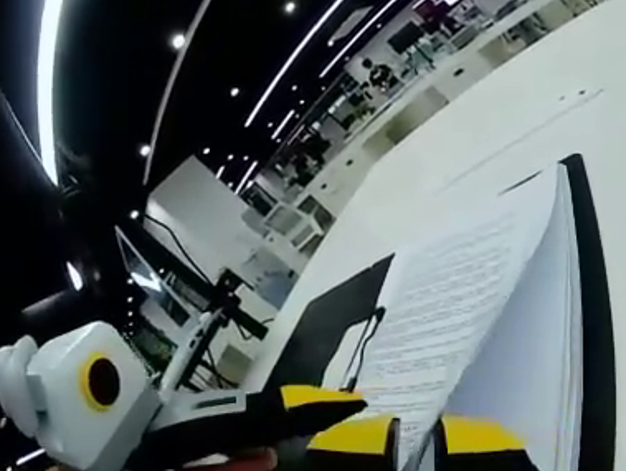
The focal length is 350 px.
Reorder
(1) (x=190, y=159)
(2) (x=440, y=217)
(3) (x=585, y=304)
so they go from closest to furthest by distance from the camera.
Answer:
1. (3) (x=585, y=304)
2. (2) (x=440, y=217)
3. (1) (x=190, y=159)

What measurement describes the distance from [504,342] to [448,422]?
102mm

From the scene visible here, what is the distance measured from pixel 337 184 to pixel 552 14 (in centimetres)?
369.2

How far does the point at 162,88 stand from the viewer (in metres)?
3.424

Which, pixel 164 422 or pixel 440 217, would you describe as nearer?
pixel 164 422

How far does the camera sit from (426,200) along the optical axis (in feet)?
1.570

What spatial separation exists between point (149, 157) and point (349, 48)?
3812mm

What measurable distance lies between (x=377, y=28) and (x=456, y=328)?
6.481 m

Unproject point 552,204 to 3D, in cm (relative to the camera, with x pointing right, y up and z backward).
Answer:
(17.7, 2.8, -21.7)

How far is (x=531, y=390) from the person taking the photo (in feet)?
0.428

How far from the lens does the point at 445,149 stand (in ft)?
1.984

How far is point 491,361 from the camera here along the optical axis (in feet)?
0.551

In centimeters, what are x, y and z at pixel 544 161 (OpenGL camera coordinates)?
(21.9, 7.9, -28.1)

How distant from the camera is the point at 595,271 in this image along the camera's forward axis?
14.8cm

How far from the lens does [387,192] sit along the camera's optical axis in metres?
0.721

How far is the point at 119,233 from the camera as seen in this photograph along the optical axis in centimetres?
59.9

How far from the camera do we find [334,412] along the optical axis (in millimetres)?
184

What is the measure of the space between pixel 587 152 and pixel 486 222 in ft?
0.377

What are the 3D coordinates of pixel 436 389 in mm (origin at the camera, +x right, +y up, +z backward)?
(73, -95, -190)

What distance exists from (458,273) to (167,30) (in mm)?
3476

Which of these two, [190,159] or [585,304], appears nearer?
[585,304]

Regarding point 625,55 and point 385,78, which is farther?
point 385,78

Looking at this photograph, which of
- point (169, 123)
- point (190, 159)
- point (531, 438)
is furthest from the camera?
point (190, 159)
